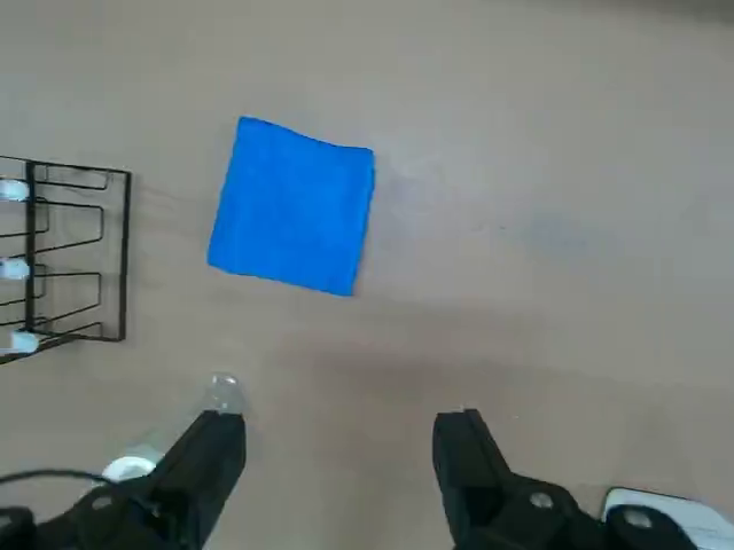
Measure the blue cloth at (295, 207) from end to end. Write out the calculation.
Physical span ~ 18.4 cm
Endpoints: (221, 191), (366, 223)
Span in pixels = sqrt((366 - 221)**2 + (223 - 191)**2) = 148 px
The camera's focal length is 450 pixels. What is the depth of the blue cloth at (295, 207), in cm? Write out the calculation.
Distance = focal length * physical span / span in pixels = 450 * 18.4 / 148 = 55.9 cm
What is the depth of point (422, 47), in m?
0.54
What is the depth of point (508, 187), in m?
0.56
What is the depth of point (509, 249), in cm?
57.0
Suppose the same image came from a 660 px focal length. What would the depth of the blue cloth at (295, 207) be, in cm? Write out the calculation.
Distance = focal length * physical span / span in pixels = 660 * 18.4 / 148 = 82.1 cm
